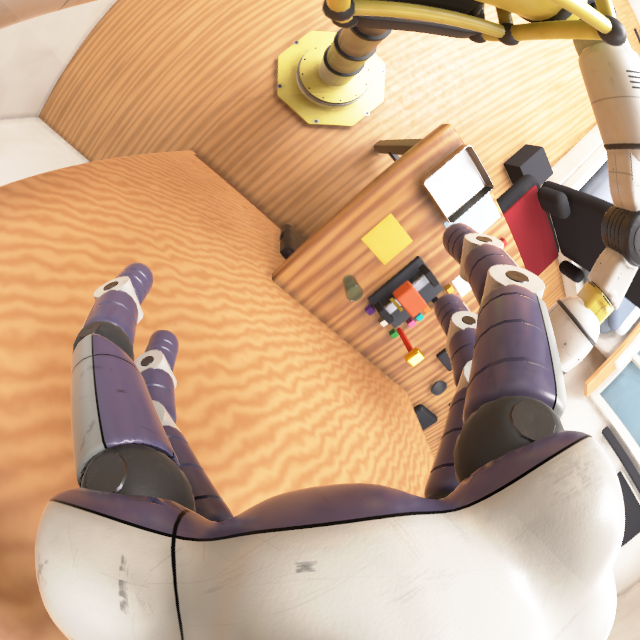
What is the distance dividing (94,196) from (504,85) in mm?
2192

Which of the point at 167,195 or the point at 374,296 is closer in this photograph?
the point at 167,195

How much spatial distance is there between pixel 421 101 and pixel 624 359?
2.807m

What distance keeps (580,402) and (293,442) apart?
3139 mm

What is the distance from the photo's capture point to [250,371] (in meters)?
0.548

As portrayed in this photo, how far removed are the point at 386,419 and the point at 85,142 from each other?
2165 mm

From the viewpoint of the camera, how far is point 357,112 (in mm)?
1232

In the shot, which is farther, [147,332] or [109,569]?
[147,332]

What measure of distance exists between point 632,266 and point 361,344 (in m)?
0.961

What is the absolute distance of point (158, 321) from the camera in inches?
17.00

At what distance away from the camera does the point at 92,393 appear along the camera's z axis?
6.4 centimetres

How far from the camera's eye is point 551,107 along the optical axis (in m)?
1.183

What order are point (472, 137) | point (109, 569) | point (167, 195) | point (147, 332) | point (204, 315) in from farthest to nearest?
1. point (472, 137)
2. point (167, 195)
3. point (204, 315)
4. point (147, 332)
5. point (109, 569)

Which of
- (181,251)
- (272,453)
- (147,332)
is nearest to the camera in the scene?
(147,332)

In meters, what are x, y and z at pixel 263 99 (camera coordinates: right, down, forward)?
(-0.295, -1.152, 1.181)

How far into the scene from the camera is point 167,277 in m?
0.521

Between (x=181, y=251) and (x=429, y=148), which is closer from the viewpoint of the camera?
(x=181, y=251)

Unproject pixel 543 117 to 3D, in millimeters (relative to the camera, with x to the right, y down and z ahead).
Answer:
(1582, -1433, 1237)

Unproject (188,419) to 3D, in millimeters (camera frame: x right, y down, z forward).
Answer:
(-185, 140, 360)

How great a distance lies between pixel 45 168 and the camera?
82.4 centimetres

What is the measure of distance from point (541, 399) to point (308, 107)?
1.596 meters

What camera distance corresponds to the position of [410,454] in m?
0.869

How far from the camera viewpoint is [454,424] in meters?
0.120
